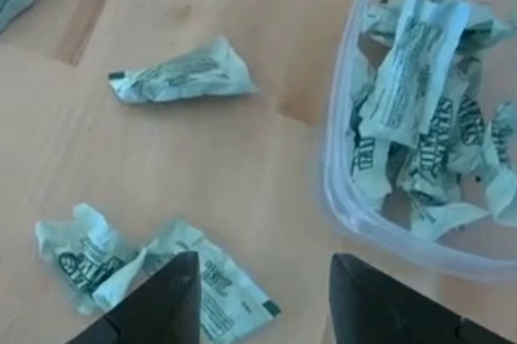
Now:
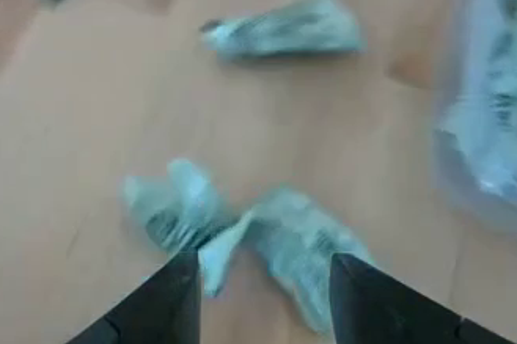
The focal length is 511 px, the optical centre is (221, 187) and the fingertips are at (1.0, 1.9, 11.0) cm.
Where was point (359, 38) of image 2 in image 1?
[250, 82]
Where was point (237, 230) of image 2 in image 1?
[135, 265]
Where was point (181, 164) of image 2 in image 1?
[85, 207]
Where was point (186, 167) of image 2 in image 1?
[89, 210]
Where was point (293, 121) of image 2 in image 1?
[189, 160]
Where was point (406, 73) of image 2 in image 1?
[295, 109]
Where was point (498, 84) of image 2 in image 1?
[360, 128]
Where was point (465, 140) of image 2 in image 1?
[331, 180]
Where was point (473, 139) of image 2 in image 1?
[337, 179]
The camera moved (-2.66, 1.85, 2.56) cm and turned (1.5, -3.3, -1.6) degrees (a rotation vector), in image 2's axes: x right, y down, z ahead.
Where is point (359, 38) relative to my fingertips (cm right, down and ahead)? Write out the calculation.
Same point in image 1: (250, 82)
Lens distortion: small
Without the rotation = (250, 82) rotated by (-1.5, 3.3, 1.6) degrees = (282, 97)
Parallax in x = 282 - 359 = -77 px
Pixels from centre = 282 - 221 = 61 px
Depth = (focal length * move right - pixels from centre * move ahead) / parallax = (511 * (-2.66) - 61 * 2.56) / (-77) = (-1359.26 - 156.16) / (-77) = -1515.42 / (-77) = 19.7 cm
Right of the camera = (x - centre x) * depth / focal length = (359 - 221) * 19.7 / 511 = 5.3 cm
Down from the camera = (y - centre y) * depth / focal length = (38 - 187) * 19.7 / 511 = -5.7 cm
From the fingertips = (right, down, depth) - fingertips = (5.3, -5.7, 19.7) - (1.0, 1.9, 11.0) = (4.3, -7.6, 8.7) cm
Would closing now pinch that exact spot? no
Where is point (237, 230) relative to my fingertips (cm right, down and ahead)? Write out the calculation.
Same point in image 1: (135, 265)
Lens distortion: small
Without the rotation = (135, 265) rotated by (-1.5, 3.3, 1.6) degrees = (162, 276)
Parallax in x = 162 - 237 = -75 px
Pixels from centre = 162 - 221 = -59 px
Depth = (focal length * move right - pixels from centre * move ahead) / parallax = (511 * (-2.66) - (-59) * 2.56) / (-75) = (-1359.26 - (-151.04)) / (-75) = -1208.22 / (-75) = 16.1 cm
Right of the camera = (x - centre x) * depth / focal length = (237 - 221) * 16.1 / 511 = 0.5 cm
Down from the camera = (y - centre y) * depth / focal length = (230 - 187) * 16.1 / 511 = 1.4 cm
From the fingertips = (right, down, depth) - fingertips = (0.5, 1.4, 16.1) - (1.0, 1.9, 11.0) = (-0.5, -0.5, 5.1) cm
Would closing now pinch that exact spot? no
